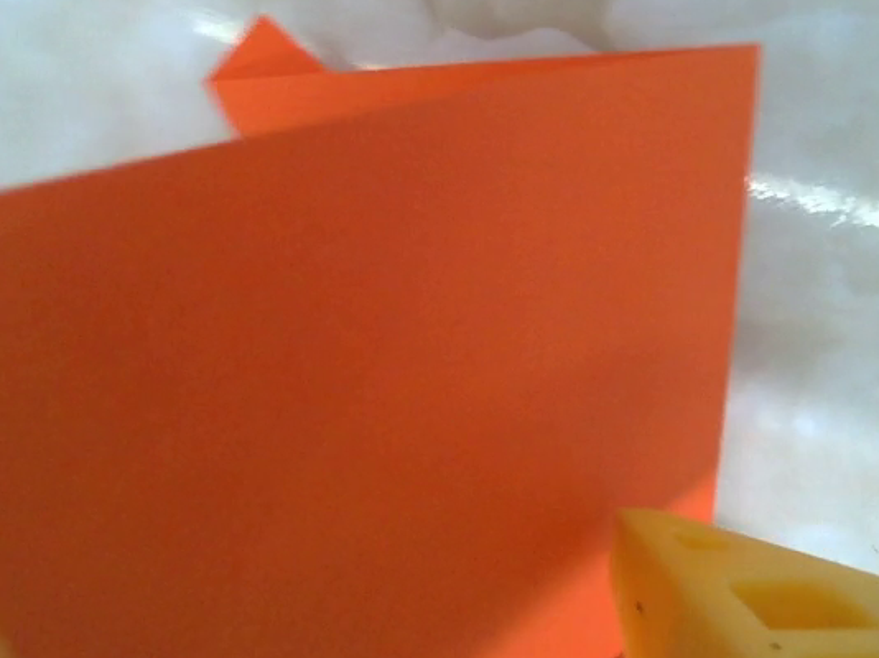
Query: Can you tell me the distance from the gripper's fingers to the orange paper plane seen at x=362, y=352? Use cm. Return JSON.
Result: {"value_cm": 4.2}
